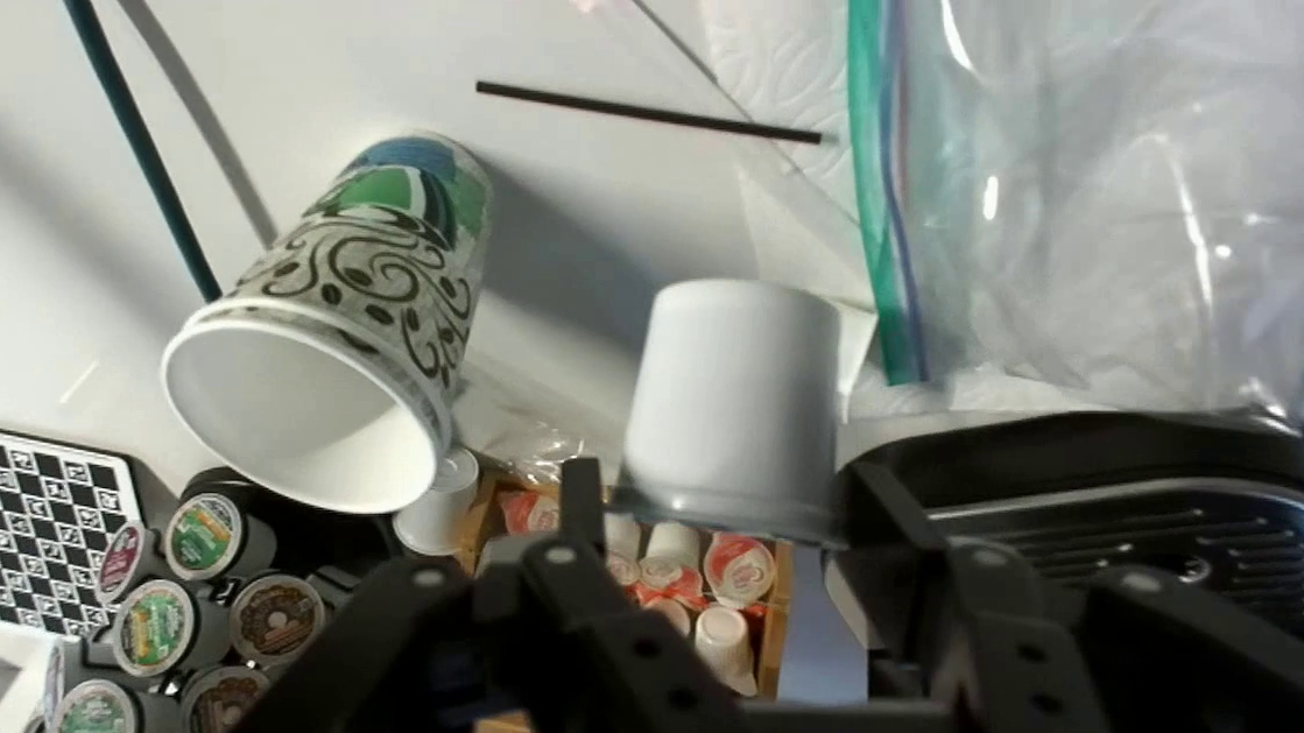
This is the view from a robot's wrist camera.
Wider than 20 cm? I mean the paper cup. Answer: no
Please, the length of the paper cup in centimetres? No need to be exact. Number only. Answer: 12
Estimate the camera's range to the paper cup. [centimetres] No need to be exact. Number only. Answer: 26
